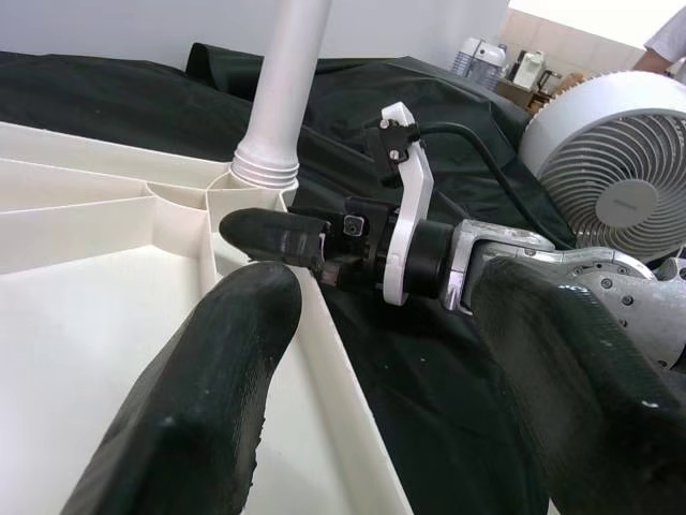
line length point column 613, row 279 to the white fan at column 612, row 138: 0.494 m
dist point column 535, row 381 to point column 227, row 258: 0.236 m
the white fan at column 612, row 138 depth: 0.613 m
